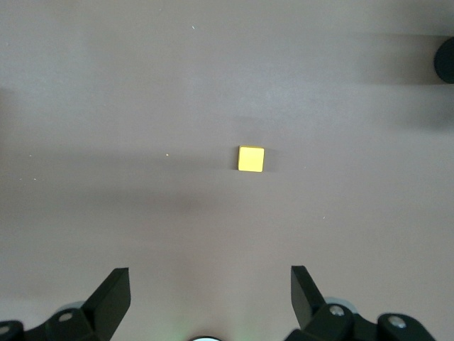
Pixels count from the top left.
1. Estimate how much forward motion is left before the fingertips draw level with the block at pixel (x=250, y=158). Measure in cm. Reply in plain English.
The gripper's remaining advance to be level with the block at pixel (x=250, y=158) is 41.2 cm.
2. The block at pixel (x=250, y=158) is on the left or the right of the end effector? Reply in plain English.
From the hand's current position, the block at pixel (x=250, y=158) is to the right.
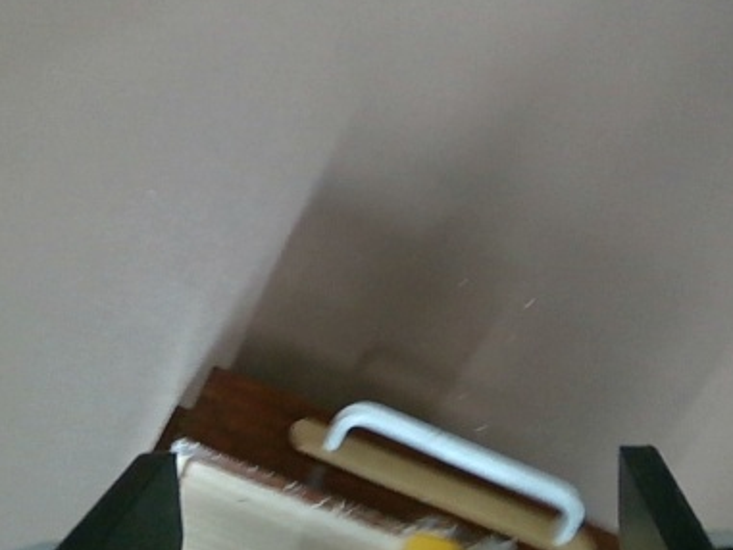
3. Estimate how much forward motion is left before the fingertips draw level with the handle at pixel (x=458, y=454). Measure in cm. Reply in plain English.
The gripper's remaining advance to be level with the handle at pixel (x=458, y=454) is 27.3 cm.
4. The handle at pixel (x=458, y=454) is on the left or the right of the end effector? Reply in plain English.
From the hand's current position, the handle at pixel (x=458, y=454) is to the right.
